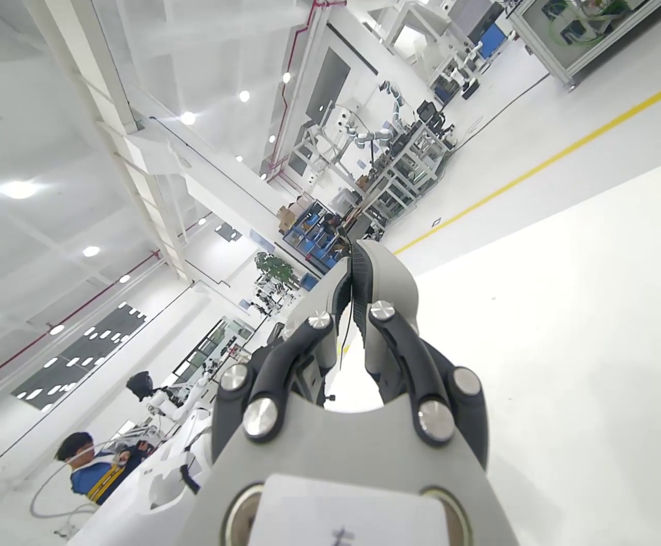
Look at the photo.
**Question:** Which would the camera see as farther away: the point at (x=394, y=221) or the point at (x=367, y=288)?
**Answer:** The point at (x=394, y=221).

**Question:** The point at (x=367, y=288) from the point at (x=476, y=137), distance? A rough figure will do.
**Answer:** About 4.4 m.

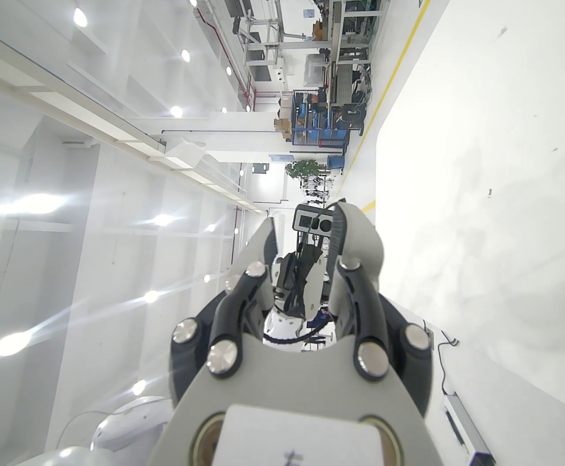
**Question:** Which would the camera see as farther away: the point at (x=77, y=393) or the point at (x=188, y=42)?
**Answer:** The point at (x=188, y=42).

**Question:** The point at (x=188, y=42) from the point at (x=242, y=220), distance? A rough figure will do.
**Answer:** About 5.7 m.

